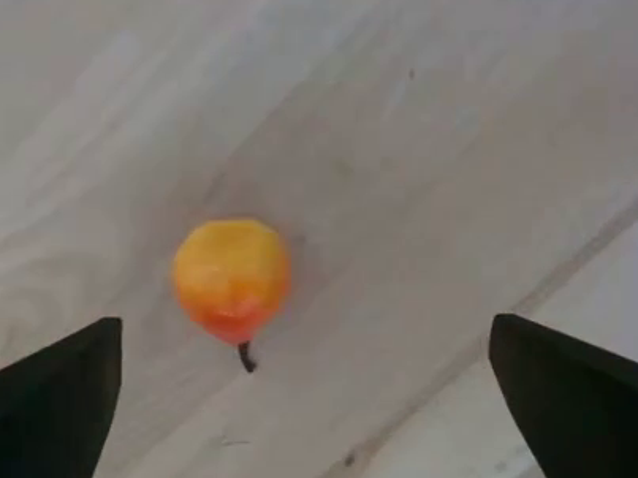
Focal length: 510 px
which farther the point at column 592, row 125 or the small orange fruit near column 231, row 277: point at column 592, row 125
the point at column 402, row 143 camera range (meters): 0.150
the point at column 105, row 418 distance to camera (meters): 0.092
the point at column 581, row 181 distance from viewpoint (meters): 0.159
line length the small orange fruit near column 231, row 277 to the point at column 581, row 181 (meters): 0.107
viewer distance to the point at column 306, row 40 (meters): 0.140
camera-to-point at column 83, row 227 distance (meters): 0.143
